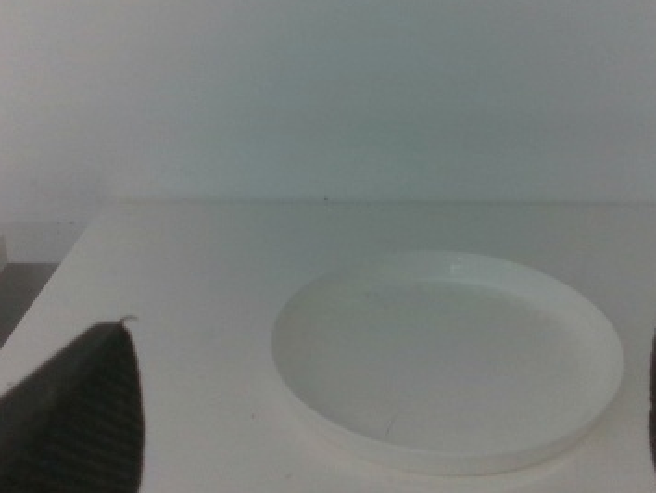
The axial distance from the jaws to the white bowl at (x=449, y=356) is 11.7 inches.
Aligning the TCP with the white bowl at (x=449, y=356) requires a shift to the right.
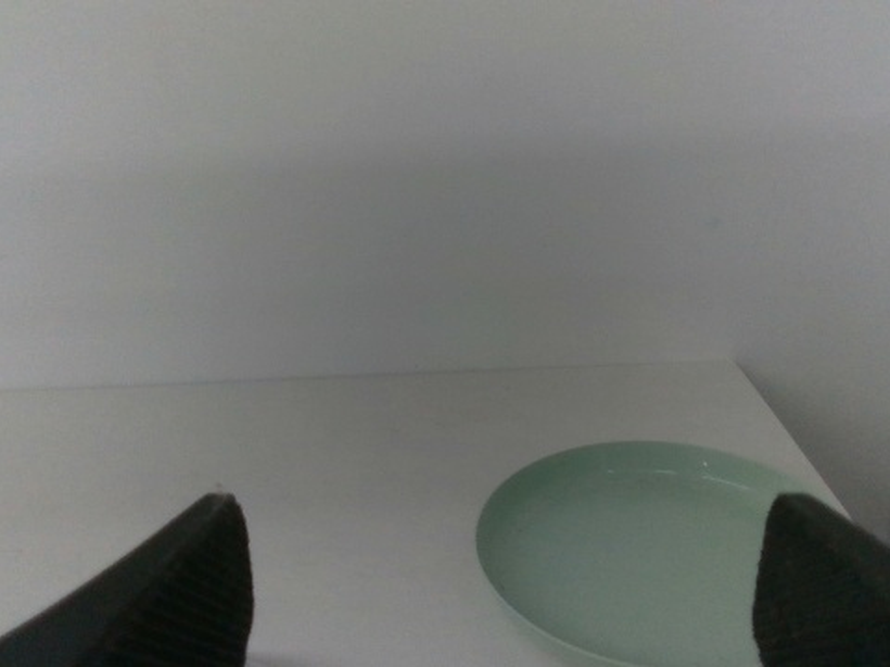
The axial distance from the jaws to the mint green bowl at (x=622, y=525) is 11.6 inches.
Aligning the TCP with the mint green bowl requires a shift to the right.
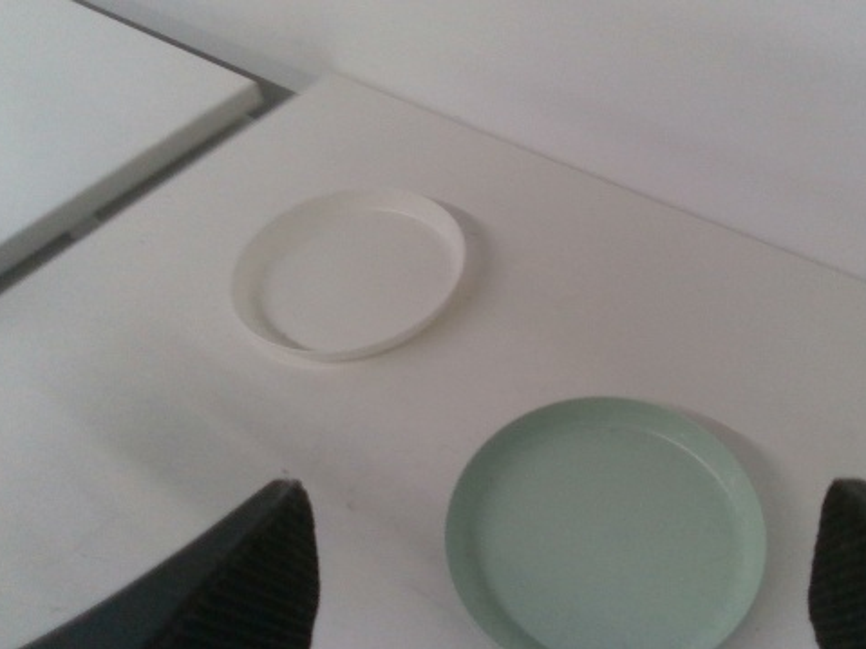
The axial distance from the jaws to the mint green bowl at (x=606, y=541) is 12.4 inches.
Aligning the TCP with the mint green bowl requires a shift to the right.
